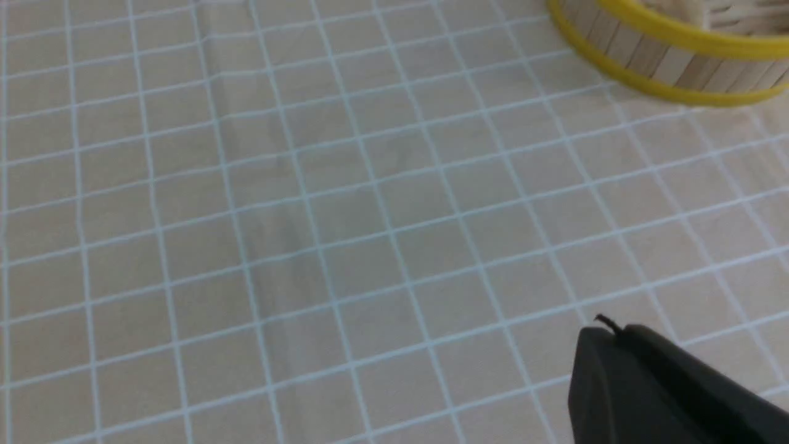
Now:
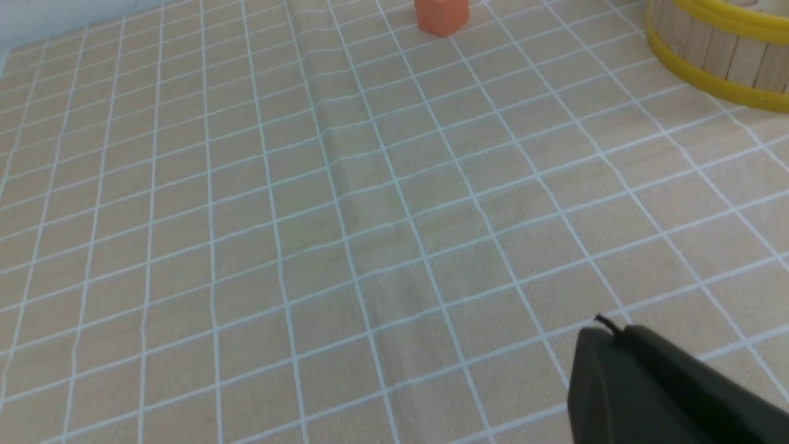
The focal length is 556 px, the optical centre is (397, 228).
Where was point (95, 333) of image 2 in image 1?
out of view
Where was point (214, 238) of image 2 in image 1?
[79, 146]
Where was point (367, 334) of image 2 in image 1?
[243, 267]
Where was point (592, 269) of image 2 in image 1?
[459, 226]
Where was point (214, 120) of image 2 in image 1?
[80, 1]
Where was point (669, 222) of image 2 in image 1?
[533, 188]
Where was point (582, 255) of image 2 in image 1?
[452, 211]
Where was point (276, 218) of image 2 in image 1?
[148, 132]
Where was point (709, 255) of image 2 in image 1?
[557, 223]
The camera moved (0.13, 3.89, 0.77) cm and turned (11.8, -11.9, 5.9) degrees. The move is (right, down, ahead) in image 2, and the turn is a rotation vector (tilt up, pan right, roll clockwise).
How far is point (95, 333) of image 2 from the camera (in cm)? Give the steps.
Match in image 1: out of view, so can't triangulate
Depth by eye ≈ 38.1 cm
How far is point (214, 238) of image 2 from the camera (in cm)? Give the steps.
Match in image 1: (79, 146)
Lens distortion: small
Without the rotation = (79, 146) rotated by (-11.8, 11.9, -5.9) degrees = (218, 288)
Parallax in y = 288 - 238 = 50 px
Pixels from centre = 288 - 228 = 60 px
Depth = (focal length · move down - pixels from centre · move ahead) / parallax = (556 · 3.89 - 60 · 0.77) / 50 = (2162.84 - 46.2) / 50 = 2116.64 / 50 = 42.3 cm
